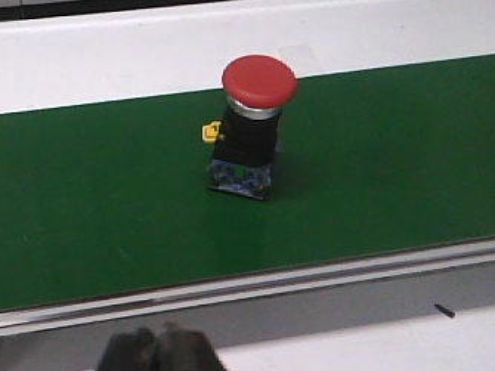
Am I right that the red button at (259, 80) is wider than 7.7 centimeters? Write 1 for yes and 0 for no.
0
